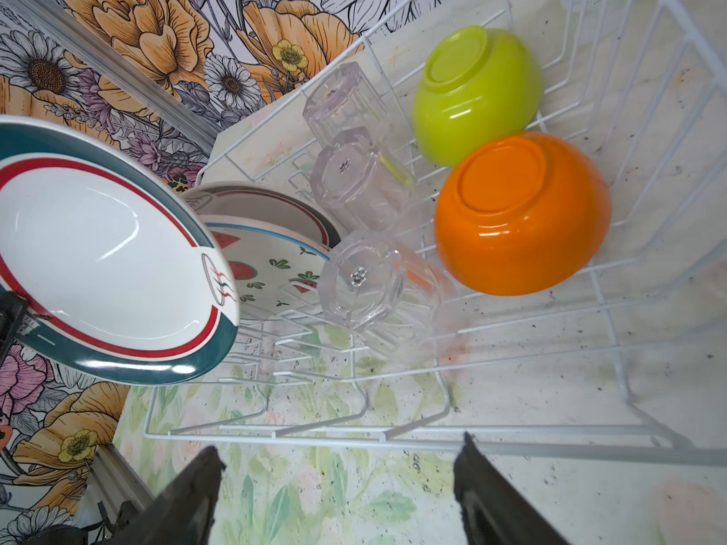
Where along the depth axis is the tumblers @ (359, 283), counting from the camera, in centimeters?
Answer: About 20.1 centimeters
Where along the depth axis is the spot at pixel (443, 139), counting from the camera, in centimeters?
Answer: About 27.8 centimeters
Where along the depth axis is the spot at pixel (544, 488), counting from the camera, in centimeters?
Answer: About 20.6 centimeters
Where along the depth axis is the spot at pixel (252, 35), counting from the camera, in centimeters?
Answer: About 53.8 centimeters
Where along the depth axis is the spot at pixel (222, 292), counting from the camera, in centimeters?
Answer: About 20.1 centimeters
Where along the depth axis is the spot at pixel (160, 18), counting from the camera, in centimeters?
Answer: About 53.8 centimeters
